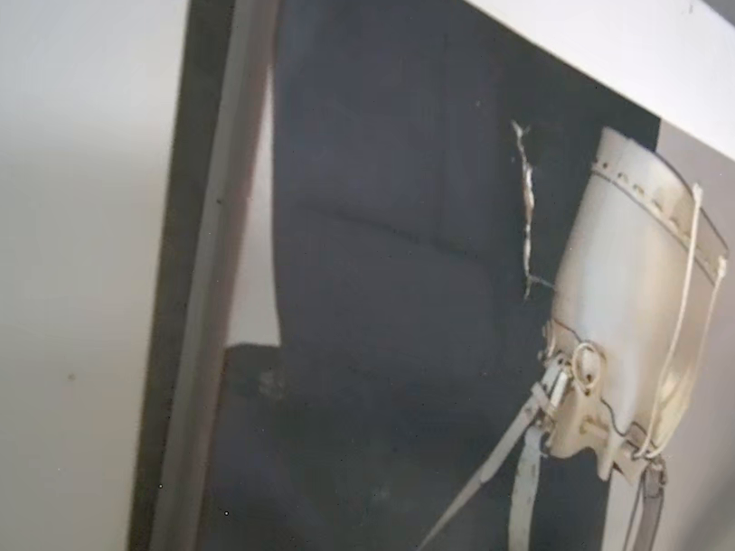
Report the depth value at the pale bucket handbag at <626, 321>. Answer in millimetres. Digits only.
123

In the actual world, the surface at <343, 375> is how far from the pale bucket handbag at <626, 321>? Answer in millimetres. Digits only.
65

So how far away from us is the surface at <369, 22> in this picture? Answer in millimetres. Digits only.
107

